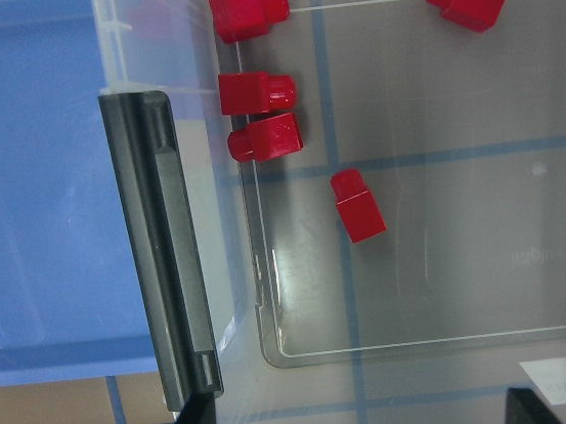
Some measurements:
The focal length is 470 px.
Q: Are my finger tips less than 58 cm off from the red block located at (357, 208)?
A: yes
